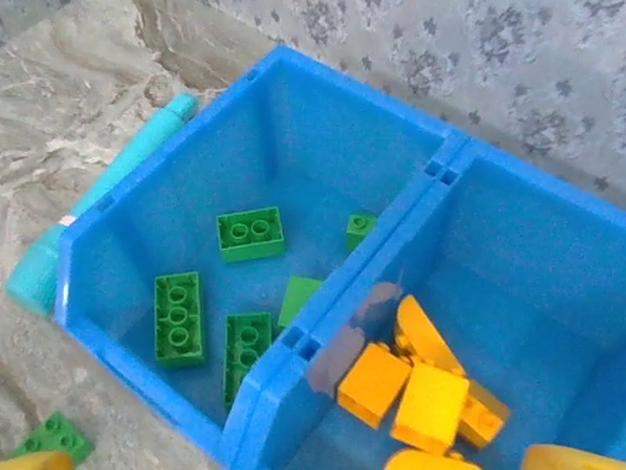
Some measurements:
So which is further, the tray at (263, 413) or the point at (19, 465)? The tray at (263, 413)
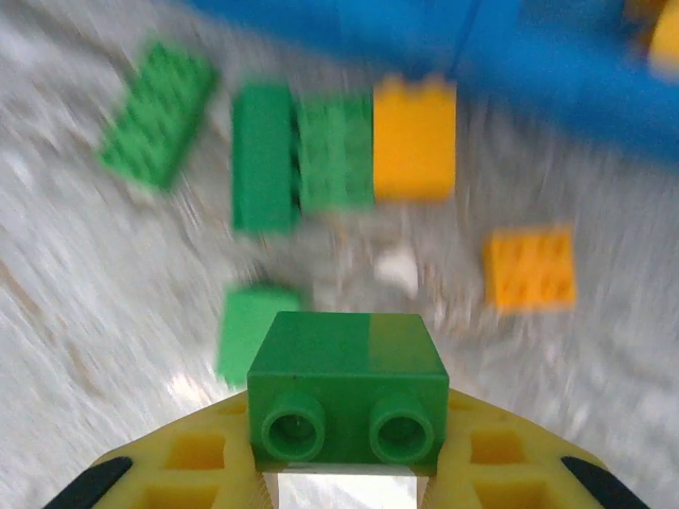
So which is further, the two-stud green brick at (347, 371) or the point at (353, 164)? The point at (353, 164)
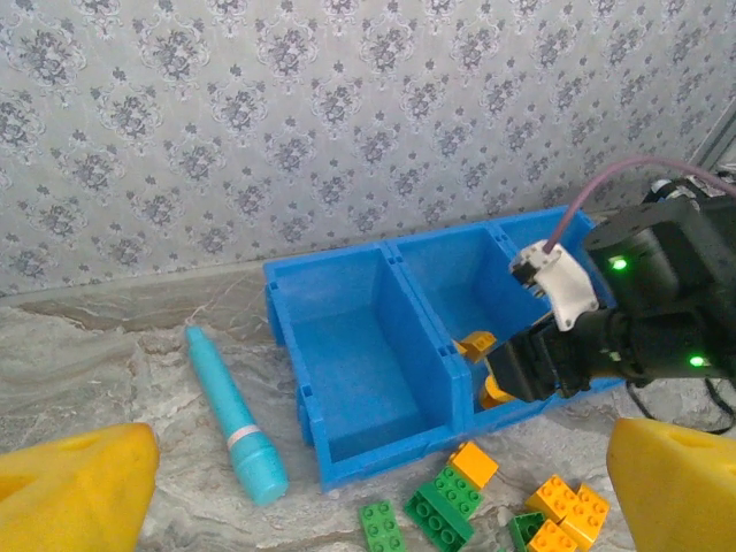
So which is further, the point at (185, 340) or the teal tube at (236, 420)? The point at (185, 340)
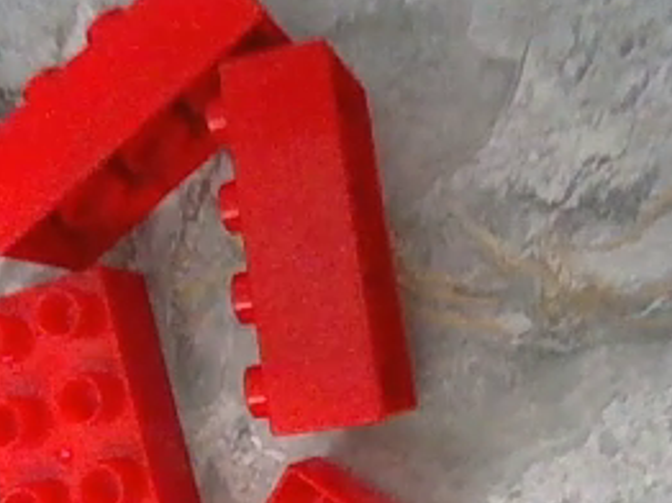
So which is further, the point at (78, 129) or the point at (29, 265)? The point at (29, 265)
